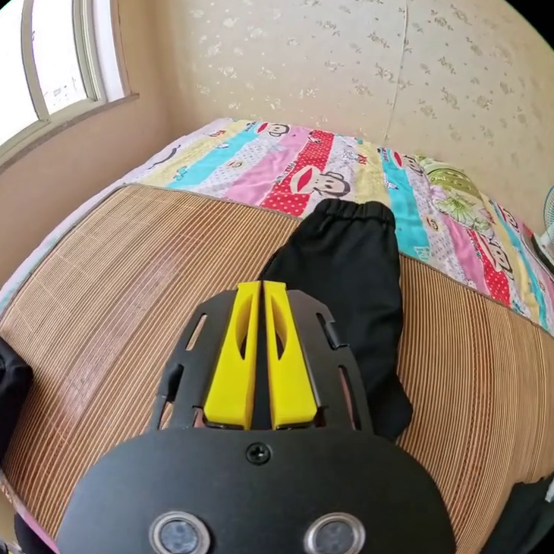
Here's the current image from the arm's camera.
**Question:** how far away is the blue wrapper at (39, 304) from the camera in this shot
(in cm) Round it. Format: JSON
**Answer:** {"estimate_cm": null}

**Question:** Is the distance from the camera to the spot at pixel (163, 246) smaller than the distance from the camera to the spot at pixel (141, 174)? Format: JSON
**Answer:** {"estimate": true}

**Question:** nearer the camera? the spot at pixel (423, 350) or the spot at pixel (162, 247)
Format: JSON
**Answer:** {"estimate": "spot at pixel (423, 350)"}

